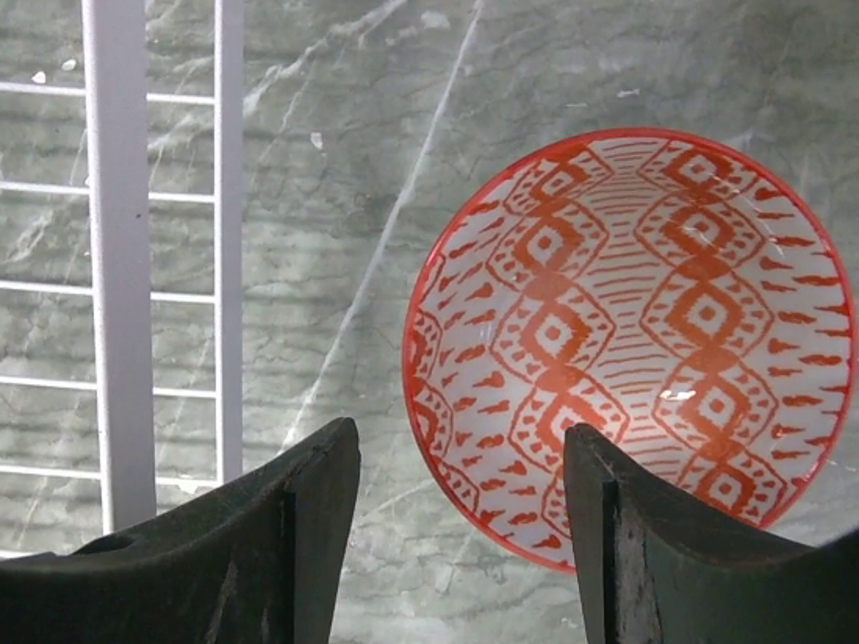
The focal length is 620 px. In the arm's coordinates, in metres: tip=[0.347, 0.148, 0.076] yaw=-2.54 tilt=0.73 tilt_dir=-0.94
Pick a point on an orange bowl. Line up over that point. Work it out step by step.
Orange bowl: at (637, 285)
Where the gripper would land: (477, 397)
Offset right in the image: about 0.049 m
Offset up in the image: about 0.033 m
Image right, in the arm's axes = (cos(yaw), sin(yaw)) = (cos(-2.54), sin(-2.54)) = (-0.824, -0.566)
Image up, in the arm's axes = (-sin(yaw), cos(yaw)) = (0.566, -0.824)
Move = offset right * image right + offset up * image up = 0.049 * (-0.824, -0.566) + 0.033 * (0.566, -0.824) = (-0.022, -0.055) m
Goal = tip + move = (0.347, 0.148) + (-0.022, -0.055) = (0.325, 0.093) m
Distance to move = sqrt((-0.022)^2 + (-0.055)^2) = 0.059 m
Lined up before the move (within 0.02 m)? 0.059 >= 0.02, so no
